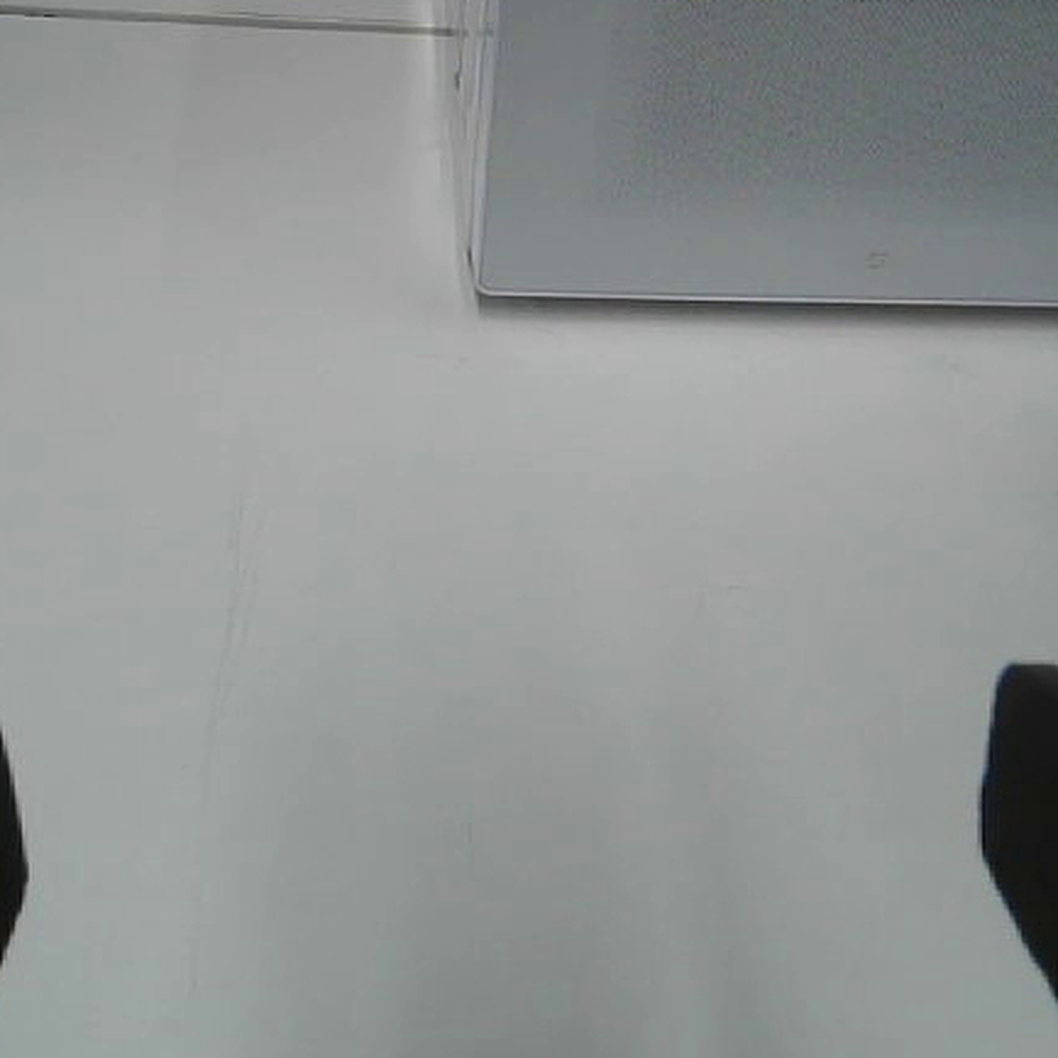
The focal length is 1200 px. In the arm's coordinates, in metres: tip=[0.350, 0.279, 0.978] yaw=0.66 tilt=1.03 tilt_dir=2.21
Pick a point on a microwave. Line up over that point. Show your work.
Microwave: pixel (880, 116)
Spot straight below the gripper: below the image
Gap right in the image ≈ 0.166 m
Gap up in the image ≈ 0.379 m
Image right, in the arm's axes = (cos(yaw), sin(yaw)) = (cos(0.66), sin(0.66)) = (0.790, 0.613)
Image up, in the arm's axes = (-sin(yaw), cos(yaw)) = (-0.613, 0.790)
Move = gap right × image right + gap up × image up = 0.166 × (0.790, 0.613) + 0.379 × (-0.613, 0.790) = (-0.101, 0.401) m
New position = tip + move = (0.350, 0.279) + (-0.101, 0.401) = (0.249, 0.680) m
Distance to move = √((-0.101)² + 0.401²) = 0.414 m
Lined up before moving (within 0.02 m)? 0.414 ≥ 0.02, so no
